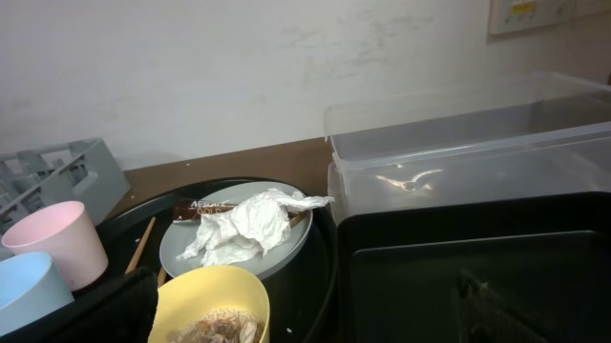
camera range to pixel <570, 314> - 23.8 cm
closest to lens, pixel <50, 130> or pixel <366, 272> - pixel <366, 272>
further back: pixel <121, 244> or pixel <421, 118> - pixel <421, 118>
